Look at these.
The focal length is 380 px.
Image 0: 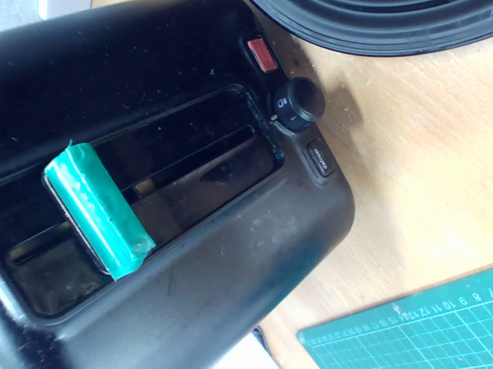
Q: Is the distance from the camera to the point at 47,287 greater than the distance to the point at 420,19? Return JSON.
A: {"estimate": false}
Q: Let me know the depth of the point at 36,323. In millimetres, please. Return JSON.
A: {"estimate_mm": 165}
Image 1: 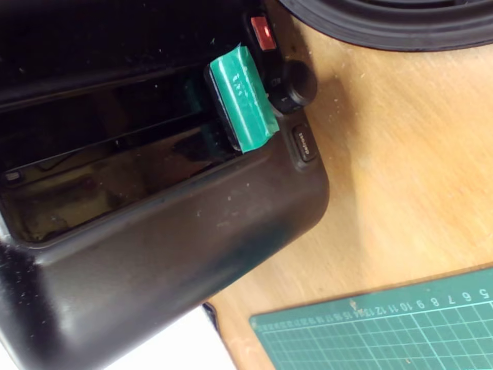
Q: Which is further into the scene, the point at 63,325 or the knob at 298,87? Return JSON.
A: {"estimate": "knob at 298,87"}
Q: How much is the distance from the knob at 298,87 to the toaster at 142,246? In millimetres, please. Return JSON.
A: {"estimate_mm": 149}
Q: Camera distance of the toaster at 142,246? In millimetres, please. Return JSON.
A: {"estimate_mm": 196}
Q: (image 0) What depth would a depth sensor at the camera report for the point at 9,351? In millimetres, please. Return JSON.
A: {"estimate_mm": 163}
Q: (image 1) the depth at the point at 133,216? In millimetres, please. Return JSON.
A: {"estimate_mm": 193}
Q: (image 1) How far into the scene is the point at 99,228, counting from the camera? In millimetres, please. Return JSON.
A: {"estimate_mm": 183}
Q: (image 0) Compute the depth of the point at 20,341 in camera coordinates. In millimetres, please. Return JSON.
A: {"estimate_mm": 163}
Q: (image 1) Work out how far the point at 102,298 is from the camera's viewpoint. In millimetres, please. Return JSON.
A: {"estimate_mm": 184}
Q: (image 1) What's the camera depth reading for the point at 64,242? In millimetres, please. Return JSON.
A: {"estimate_mm": 174}
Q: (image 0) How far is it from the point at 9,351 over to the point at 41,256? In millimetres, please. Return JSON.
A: {"estimate_mm": 41}
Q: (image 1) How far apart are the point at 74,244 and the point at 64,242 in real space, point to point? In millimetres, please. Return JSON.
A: {"estimate_mm": 5}
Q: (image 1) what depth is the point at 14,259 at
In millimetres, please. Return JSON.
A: {"estimate_mm": 164}
